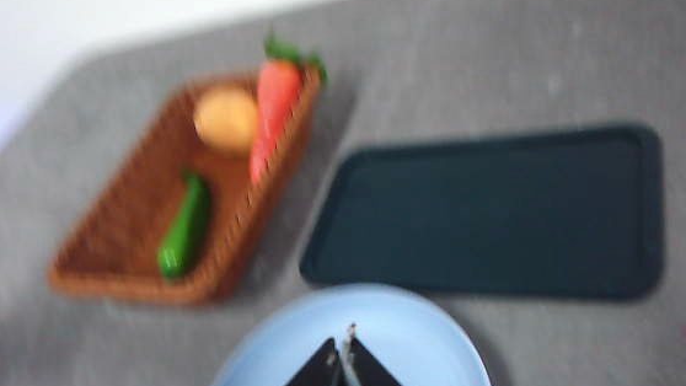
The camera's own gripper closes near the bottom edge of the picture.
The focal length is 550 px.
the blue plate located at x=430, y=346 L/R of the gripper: Right.
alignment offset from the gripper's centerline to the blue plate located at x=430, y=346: Right by 2.4 in, down by 5.2 in.
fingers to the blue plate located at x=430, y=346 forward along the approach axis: 8.9 in.
